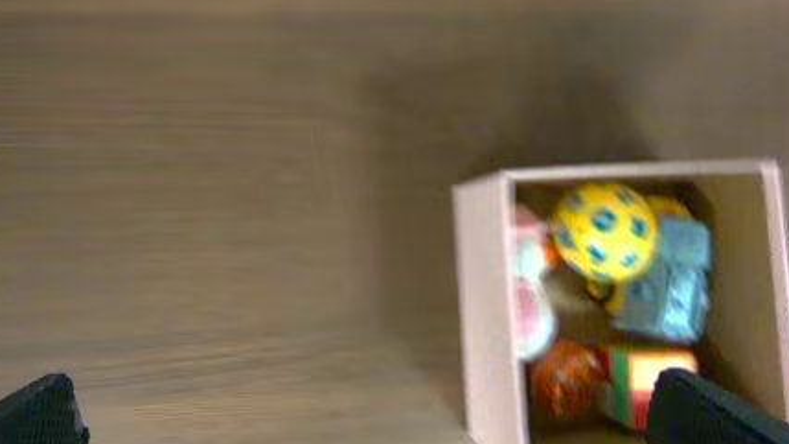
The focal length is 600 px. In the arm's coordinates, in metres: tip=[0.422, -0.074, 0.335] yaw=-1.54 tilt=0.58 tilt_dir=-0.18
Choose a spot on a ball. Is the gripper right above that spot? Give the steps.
Ball: pixel (604, 218)
Going straight down, the gripper lands at: (304, 292)
Offset right in the picture ≈ 0.185 m
Offset up in the picture ≈ 0.051 m
Picture right, in the arm's axes = (cos(yaw), sin(yaw)) = (cos(-1.54), sin(-1.54)) = (0.031, -1.000)
Picture up, in the arm's axes = (-sin(yaw), cos(yaw)) = (1.000, 0.031)
Move = offset right × picture right + offset up × picture up = 0.185 × (0.031, -1.000) + 0.051 × (1.000, 0.031) = (0.057, -0.183) m
Target = tip + move = (0.422, -0.074) + (0.057, -0.183) = (0.479, -0.257) m
Length of the move = √(0.057² + (-0.183)²) = 0.192 m
Lined up (within 0.02 m)? 0.192 ≥ 0.02, so no
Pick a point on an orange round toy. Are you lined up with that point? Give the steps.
Orange round toy: pixel (567, 373)
Going straight down, the gripper lands at: (304, 292)
Offset right in the picture ≈ 0.192 m
Offset up in the picture ≈ -0.057 m
Picture right, in the arm's axes = (cos(yaw), sin(yaw)) = (cos(-1.54), sin(-1.54)) = (0.031, -1.000)
Picture up, in the arm's axes = (-sin(yaw), cos(yaw)) = (1.000, 0.031)
Move = offset right × picture right + offset up × picture up = 0.192 × (0.031, -1.000) + (-0.057) × (1.000, 0.031) = (-0.051, -0.194) m
Target = tip + move = (0.422, -0.074) + (-0.051, -0.194) = (0.371, -0.268) m
Length of the move = √((-0.051)² + (-0.194)²) = 0.201 m
Lined up (within 0.02 m)? 0.201 ≥ 0.02, so no
